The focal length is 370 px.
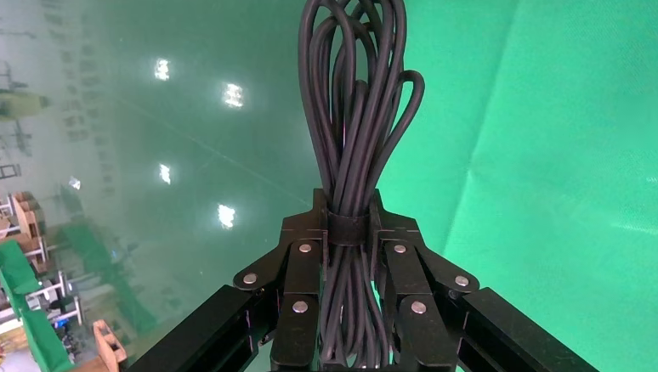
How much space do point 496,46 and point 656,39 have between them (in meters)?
0.105

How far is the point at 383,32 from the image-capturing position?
13.3 centimetres

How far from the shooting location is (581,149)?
301mm

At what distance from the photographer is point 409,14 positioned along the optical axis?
1.176 ft

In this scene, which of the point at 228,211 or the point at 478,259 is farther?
the point at 228,211

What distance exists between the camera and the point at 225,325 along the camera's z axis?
3.58 inches

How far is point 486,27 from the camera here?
321 mm

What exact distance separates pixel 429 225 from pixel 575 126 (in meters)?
0.166

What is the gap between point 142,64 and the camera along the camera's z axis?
0.685 meters

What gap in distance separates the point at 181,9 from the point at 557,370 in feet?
2.104

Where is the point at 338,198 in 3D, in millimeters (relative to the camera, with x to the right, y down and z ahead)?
(4, 5, 150)

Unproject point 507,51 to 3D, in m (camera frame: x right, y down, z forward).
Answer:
(0.152, -0.114, 0.316)

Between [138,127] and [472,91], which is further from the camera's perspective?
[138,127]

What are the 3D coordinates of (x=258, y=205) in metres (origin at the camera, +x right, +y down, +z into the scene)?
(-0.111, 0.030, 0.576)

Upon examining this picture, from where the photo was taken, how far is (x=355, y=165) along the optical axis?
0.472 feet

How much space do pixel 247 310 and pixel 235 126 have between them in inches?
19.35

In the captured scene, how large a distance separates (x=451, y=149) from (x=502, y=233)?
95 millimetres

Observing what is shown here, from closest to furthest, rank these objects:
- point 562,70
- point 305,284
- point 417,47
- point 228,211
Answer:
point 305,284
point 562,70
point 417,47
point 228,211

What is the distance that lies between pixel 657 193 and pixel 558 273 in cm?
10.1

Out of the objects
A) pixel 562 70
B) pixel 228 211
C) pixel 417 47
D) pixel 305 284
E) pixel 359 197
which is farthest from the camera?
pixel 228 211

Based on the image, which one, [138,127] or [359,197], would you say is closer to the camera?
[359,197]

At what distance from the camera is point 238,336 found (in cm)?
9.7

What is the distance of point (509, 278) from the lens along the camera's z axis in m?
0.365
